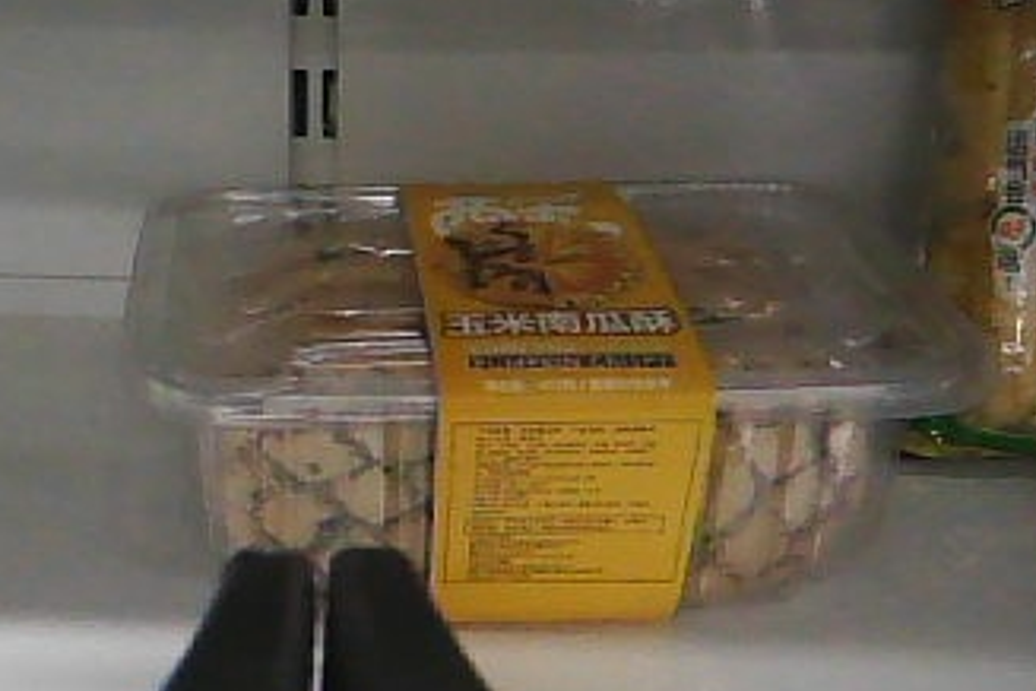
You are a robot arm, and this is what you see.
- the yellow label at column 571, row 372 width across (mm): 74
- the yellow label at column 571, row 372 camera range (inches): 16.8
